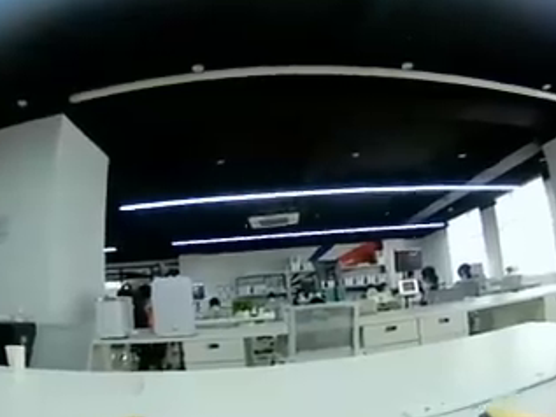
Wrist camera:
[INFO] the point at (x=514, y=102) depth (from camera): 3.26 m
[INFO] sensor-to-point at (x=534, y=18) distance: 2.08 m
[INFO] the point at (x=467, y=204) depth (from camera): 5.32 m
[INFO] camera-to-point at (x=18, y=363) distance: 0.90 m
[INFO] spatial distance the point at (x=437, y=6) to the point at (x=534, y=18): 0.85 m
